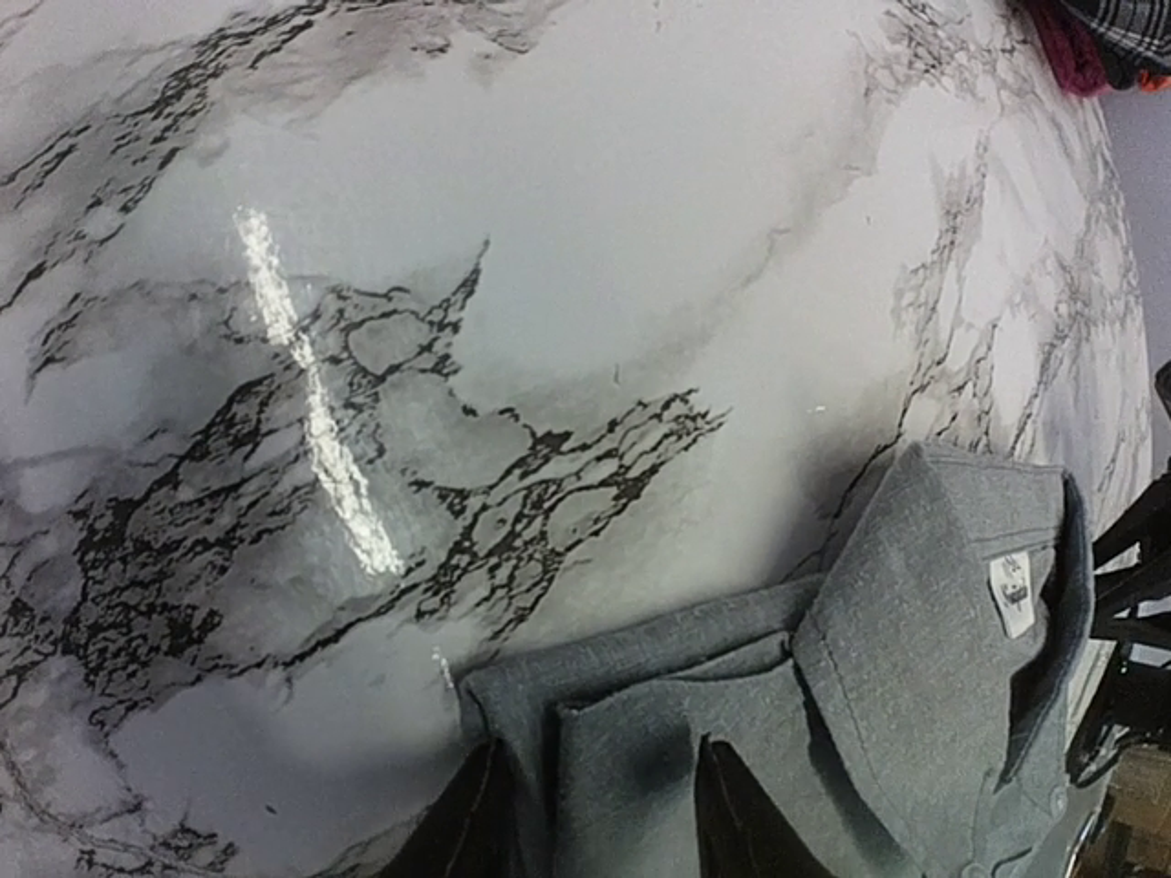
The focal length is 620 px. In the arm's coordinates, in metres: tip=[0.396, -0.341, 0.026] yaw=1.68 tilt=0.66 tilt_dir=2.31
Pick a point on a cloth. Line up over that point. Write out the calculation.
Cloth: pixel (884, 690)
Where the gripper would land: (594, 765)
Offset right in the image ≈ 0.068 m
Offset up in the image ≈ -0.003 m
Image right, in the arm's axes = (cos(yaw), sin(yaw)) = (cos(1.68), sin(1.68)) = (-0.109, 0.994)
Image up, in the arm's axes = (-sin(yaw), cos(yaw)) = (-0.994, -0.109)
Move = offset right × image right + offset up × image up = 0.068 × (-0.109, 0.994) + (-0.003) × (-0.994, -0.109) = (-0.004, 0.068) m
New position = tip + move = (0.396, -0.341) + (-0.004, 0.068) = (0.392, -0.273) m
Distance to move = √((-0.004)² + 0.068²) = 0.068 m
Lined up before the move (within 0.02 m)? 0.068 ≥ 0.02, so no
